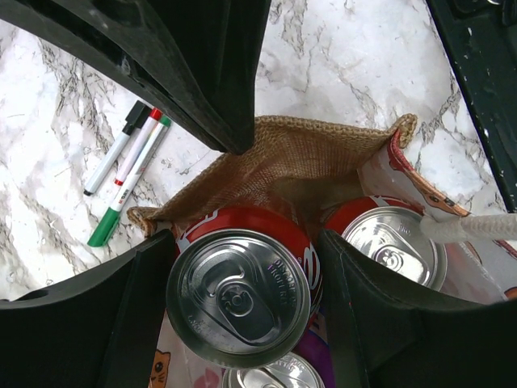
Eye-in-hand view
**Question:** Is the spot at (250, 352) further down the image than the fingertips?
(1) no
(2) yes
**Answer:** 2

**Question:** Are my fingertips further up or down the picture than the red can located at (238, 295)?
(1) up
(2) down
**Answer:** 1

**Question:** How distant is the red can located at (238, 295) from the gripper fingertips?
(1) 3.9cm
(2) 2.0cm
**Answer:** 1

